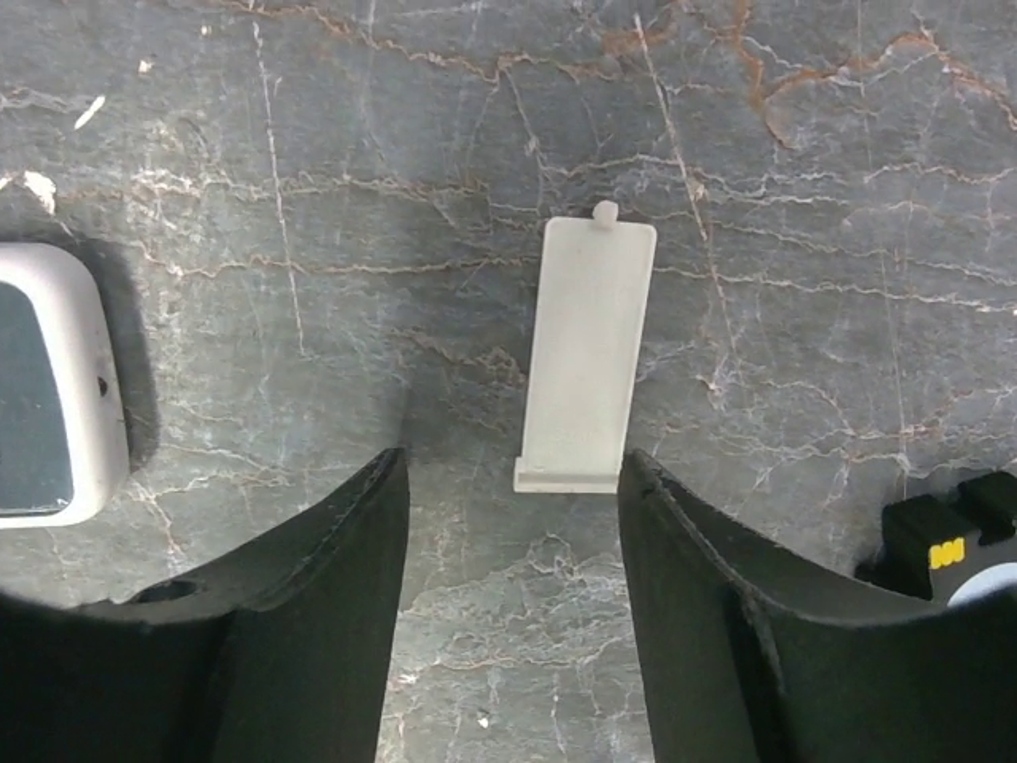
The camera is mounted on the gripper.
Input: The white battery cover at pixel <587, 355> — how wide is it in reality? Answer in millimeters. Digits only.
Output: 24
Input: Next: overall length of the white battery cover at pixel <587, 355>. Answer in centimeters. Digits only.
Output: 6.7
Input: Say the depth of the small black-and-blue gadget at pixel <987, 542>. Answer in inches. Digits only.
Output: 6.5
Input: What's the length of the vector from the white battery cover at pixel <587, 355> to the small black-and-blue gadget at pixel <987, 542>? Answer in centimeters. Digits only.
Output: 10.9
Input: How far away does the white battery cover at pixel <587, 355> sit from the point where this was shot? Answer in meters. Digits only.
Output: 0.152
